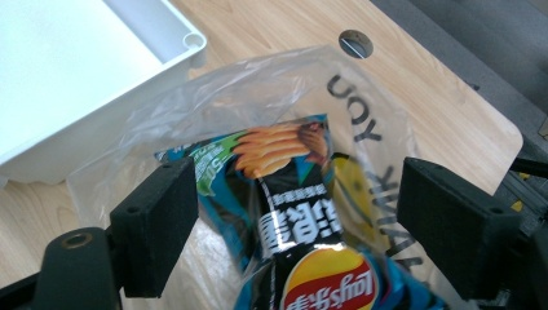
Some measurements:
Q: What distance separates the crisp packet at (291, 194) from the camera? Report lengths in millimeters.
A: 171
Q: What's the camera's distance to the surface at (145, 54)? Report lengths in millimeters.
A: 301
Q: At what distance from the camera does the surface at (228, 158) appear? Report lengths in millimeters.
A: 197
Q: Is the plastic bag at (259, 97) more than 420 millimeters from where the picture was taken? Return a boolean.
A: false
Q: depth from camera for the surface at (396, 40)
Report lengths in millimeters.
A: 391
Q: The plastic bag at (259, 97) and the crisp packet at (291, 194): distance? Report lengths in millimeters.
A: 110
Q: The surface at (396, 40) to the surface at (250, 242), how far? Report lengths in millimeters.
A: 345
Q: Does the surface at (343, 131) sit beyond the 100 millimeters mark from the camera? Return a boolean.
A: true
